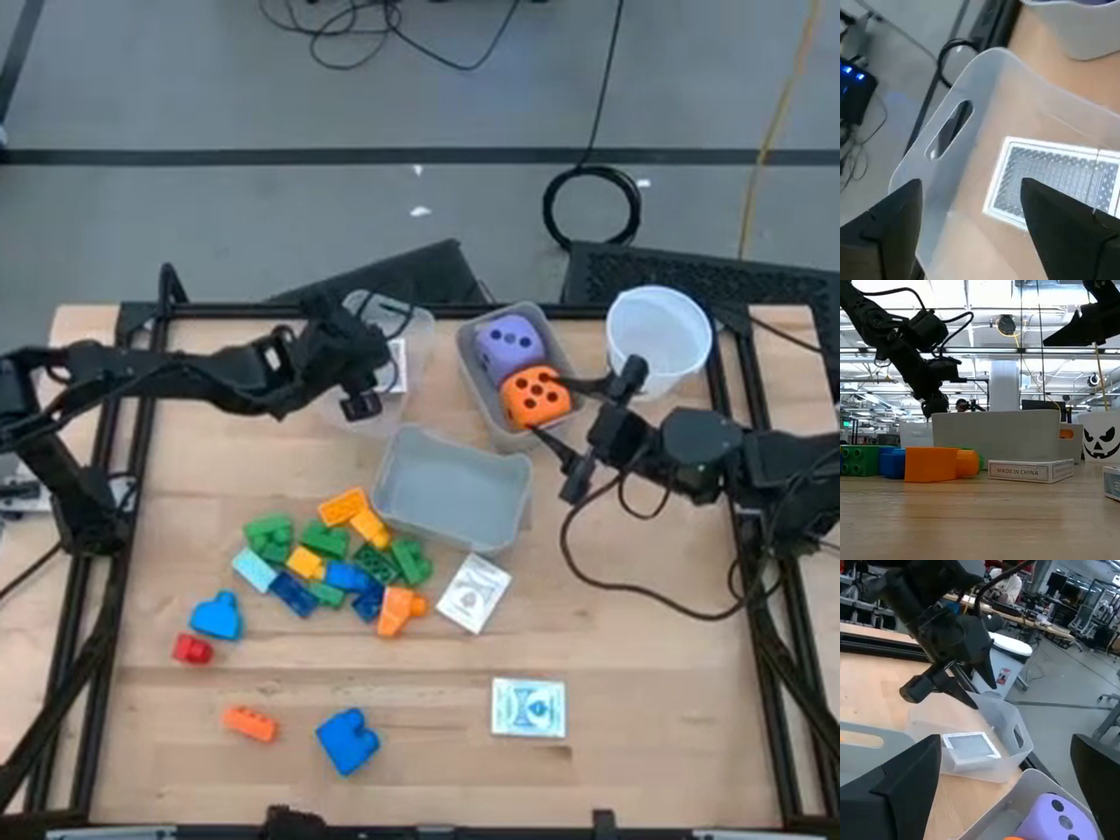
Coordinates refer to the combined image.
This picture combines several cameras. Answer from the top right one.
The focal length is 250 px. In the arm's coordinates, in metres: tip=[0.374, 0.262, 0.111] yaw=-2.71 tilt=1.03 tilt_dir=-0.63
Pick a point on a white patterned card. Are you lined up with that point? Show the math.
White patterned card: pixel (1061, 183)
Spot straight below the gripper: (1054, 223)
Gap right in the image ≈ 0.013 m
Gap up in the image ≈ 0.026 m
Image right, in the arm's axes = (cos(yaw), sin(yaw)) = (cos(-2.71), sin(-2.71)) = (-0.908, -0.418)
Image up, in the arm's axes = (-sin(yaw), cos(yaw)) = (0.418, -0.908)
Move = gap right · image right + gap up · image up = 0.013 · (-0.908, -0.418) + 0.026 · (0.418, -0.908) = (-0.001, -0.029) m
New position = tip + move = (0.374, 0.262) + (-0.001, -0.029) = (0.373, 0.233) m
Length of the move = √((-0.001)² + (-0.029)²) = 0.029 m
Lined up (within 0.02 m)? 0.029 ≥ 0.02, so no
